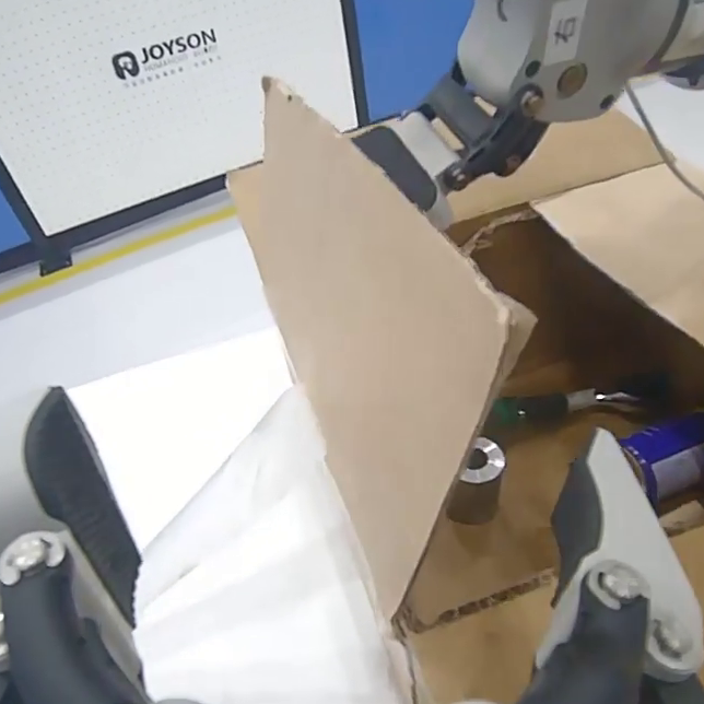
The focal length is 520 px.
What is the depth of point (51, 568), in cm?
7.6
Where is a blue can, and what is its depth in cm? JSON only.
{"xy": [684, 457], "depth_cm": 31.6}
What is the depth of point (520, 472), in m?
0.380
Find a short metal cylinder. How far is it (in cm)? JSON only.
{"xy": [479, 483], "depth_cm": 32.6}
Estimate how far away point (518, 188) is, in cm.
34.9
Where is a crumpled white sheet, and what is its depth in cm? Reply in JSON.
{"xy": [255, 571], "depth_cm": 37.3}
